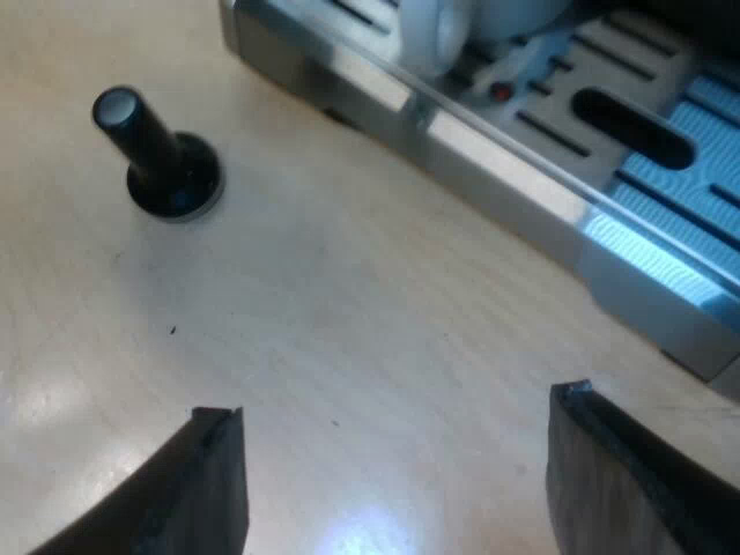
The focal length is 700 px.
distance the table at (347,288) to the upright black-knobbed tamper at (157,150): 112 mm
the table at (347,288) camera distance: 346 mm
range delta the point at (130,50) minus the point at (369,21): 83 mm
the point at (82,282) distance to camera: 365 mm
depth margin the point at (459,207) over the point at (512,197): 48 mm
the upright black-knobbed tamper at (157,150) distance from lens: 340 mm
